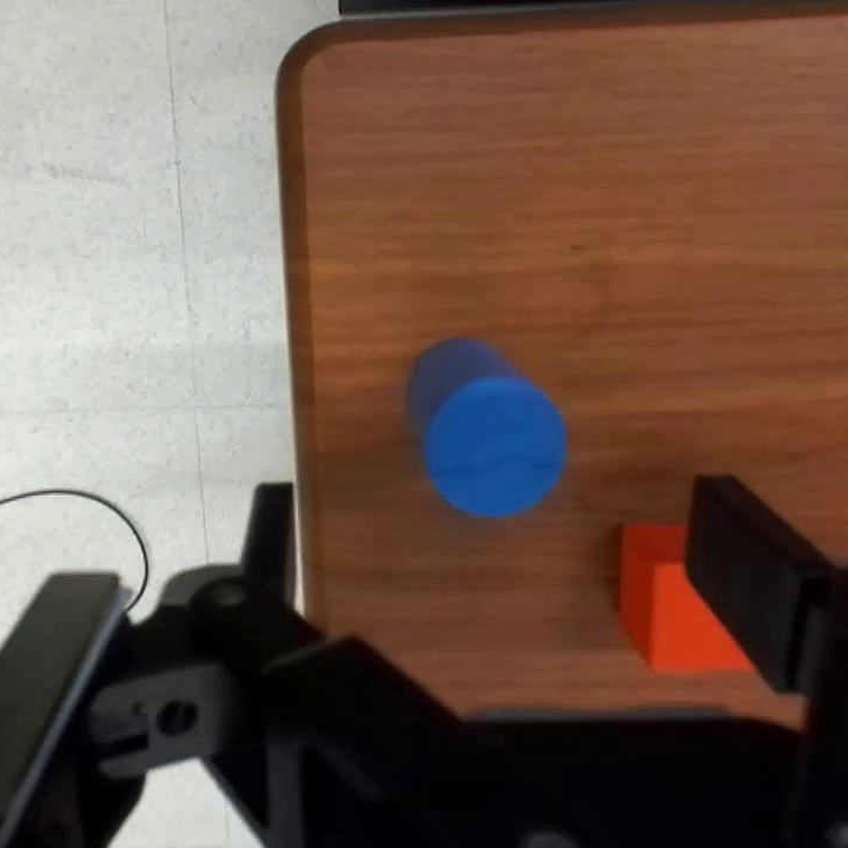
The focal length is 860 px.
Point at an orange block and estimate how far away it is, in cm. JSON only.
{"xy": [670, 625], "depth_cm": 22.0}
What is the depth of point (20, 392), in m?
0.99
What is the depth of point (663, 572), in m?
0.22
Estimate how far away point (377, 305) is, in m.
0.23
